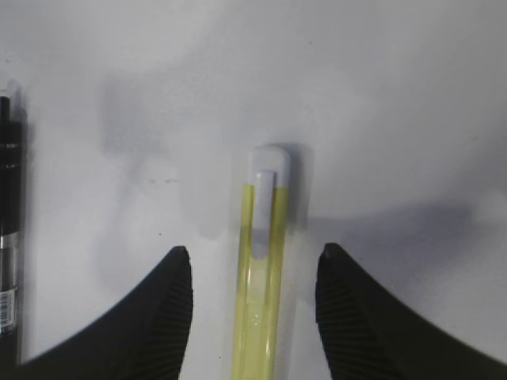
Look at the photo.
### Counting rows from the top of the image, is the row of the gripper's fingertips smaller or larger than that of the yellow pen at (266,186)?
Larger.

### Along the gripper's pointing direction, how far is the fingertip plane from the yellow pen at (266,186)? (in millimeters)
16 millimeters.

